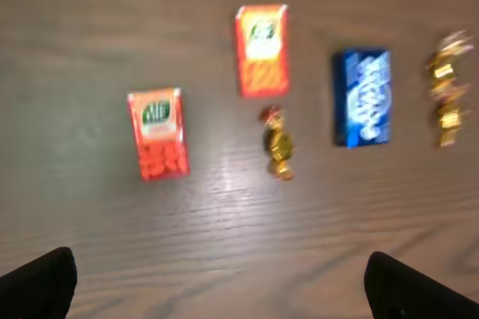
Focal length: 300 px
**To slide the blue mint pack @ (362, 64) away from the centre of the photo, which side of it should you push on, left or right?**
left

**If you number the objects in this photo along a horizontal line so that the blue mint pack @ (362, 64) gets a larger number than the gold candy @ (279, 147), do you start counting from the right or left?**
left

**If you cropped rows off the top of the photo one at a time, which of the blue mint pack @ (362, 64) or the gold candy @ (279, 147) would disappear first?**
the blue mint pack

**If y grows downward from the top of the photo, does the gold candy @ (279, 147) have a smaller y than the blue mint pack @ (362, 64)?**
no

